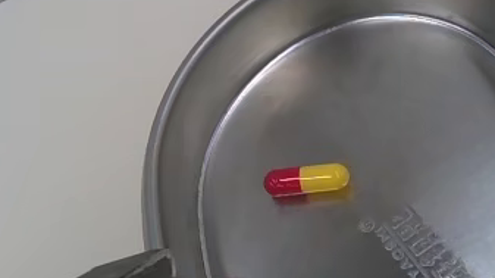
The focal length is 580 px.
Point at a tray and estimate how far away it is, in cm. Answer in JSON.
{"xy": [407, 65], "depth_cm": 16.5}
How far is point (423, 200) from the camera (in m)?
0.15
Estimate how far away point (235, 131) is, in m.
0.17
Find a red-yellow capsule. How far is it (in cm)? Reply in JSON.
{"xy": [316, 177], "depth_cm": 15.2}
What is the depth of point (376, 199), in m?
0.15
